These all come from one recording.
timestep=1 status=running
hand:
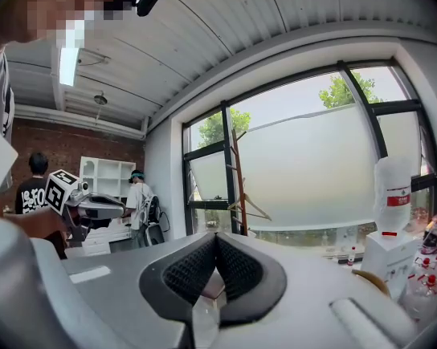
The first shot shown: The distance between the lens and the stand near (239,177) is 0.8 metres.
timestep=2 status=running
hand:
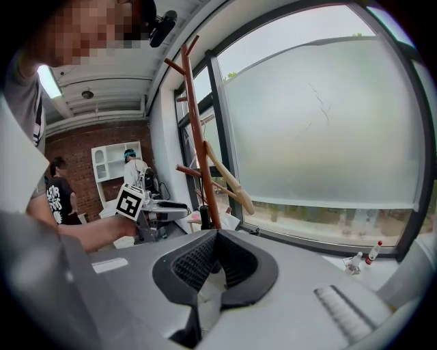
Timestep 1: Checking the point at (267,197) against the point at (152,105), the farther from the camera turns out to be the point at (152,105).
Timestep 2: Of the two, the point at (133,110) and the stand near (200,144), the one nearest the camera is the stand near (200,144).
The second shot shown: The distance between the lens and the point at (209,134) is 1.3 metres.
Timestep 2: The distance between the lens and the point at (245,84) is 0.8 metres.
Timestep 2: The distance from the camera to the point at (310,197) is 0.6 metres.
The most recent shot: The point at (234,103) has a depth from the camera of 0.9 metres.
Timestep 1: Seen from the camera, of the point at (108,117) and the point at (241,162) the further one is the point at (108,117).
